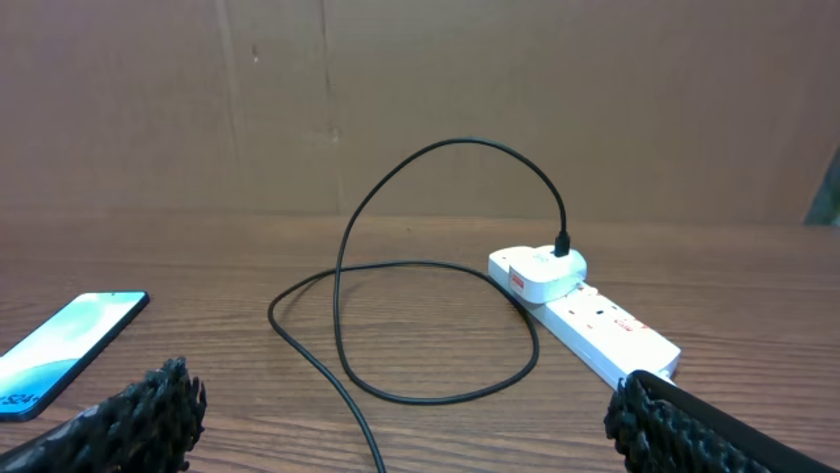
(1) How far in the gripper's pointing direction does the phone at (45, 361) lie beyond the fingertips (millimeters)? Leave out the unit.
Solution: 205
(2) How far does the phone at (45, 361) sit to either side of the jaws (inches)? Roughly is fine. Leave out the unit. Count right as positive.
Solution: -12
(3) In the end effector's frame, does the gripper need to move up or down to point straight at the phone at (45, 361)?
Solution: down
